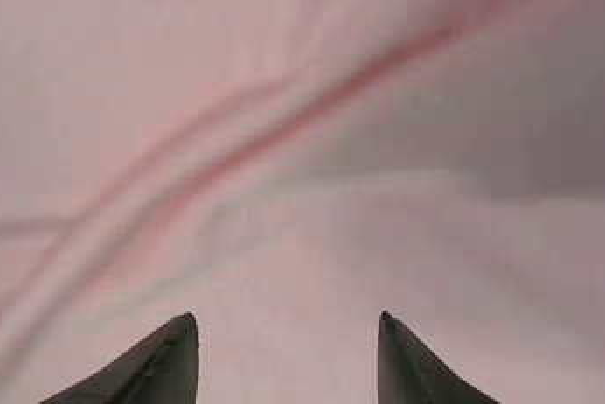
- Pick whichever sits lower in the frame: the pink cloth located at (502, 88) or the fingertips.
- The fingertips are lower in the frame.
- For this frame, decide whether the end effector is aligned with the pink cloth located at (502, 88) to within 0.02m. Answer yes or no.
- no
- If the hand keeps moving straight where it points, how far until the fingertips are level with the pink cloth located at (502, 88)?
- 5.2cm in the pointing direction.
